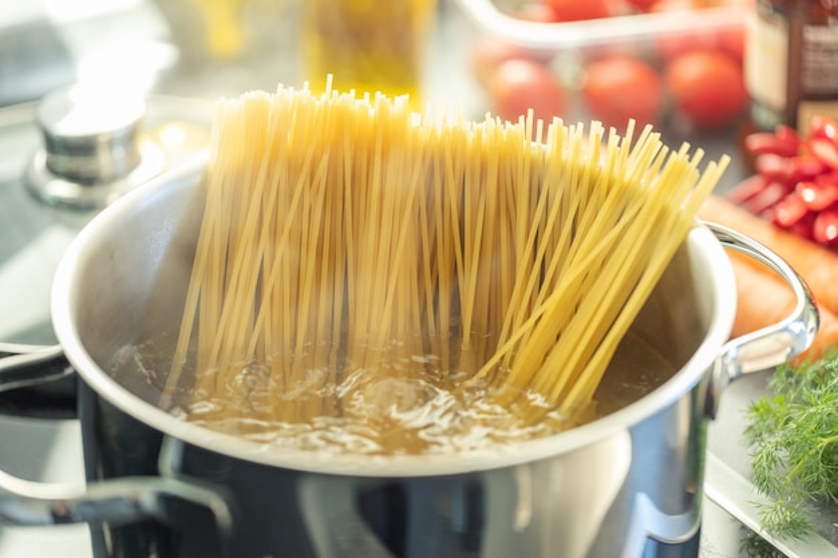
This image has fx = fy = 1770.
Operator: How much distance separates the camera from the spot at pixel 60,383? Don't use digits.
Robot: Five hundred eighty-two millimetres.
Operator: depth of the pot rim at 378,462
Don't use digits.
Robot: Five hundred twenty-two millimetres.
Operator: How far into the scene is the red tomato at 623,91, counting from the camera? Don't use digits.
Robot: One thousand two millimetres.
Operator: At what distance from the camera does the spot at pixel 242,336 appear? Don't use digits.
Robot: Six hundred fifty-three millimetres.
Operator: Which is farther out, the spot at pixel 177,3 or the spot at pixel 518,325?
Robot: The spot at pixel 177,3.
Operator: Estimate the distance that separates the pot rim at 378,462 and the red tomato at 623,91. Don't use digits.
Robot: Five hundred twenty-two millimetres.
